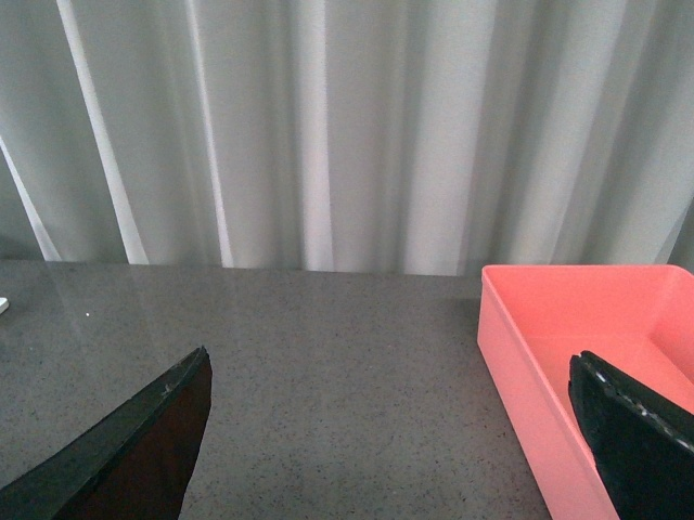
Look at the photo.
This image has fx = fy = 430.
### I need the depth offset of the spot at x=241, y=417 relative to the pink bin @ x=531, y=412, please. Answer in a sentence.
The difference in camera distance, the spot at x=241, y=417 minus the pink bin @ x=531, y=412, is 67 millimetres.

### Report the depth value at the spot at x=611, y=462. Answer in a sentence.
Measured from the camera, the spot at x=611, y=462 is 86 millimetres away.

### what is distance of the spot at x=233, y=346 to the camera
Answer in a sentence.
The estimated depth of the spot at x=233, y=346 from the camera is 546 millimetres.

